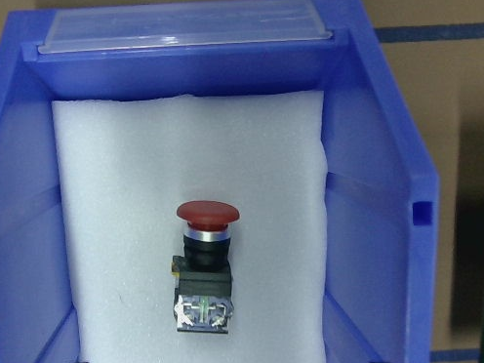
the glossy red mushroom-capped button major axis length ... 3.6 cm.
